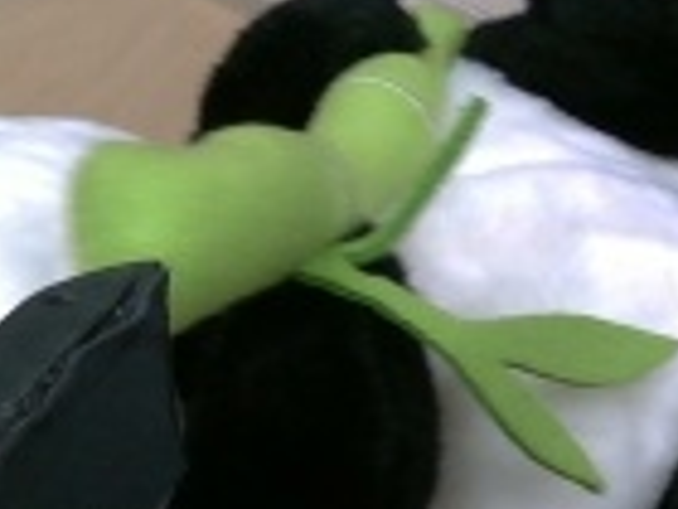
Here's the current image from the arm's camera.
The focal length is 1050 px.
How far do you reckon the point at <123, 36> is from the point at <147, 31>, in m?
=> 0.005 m
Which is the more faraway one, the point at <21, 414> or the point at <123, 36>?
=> The point at <123, 36>
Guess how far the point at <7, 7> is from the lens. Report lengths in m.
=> 0.204 m
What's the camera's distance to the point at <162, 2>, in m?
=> 0.208 m
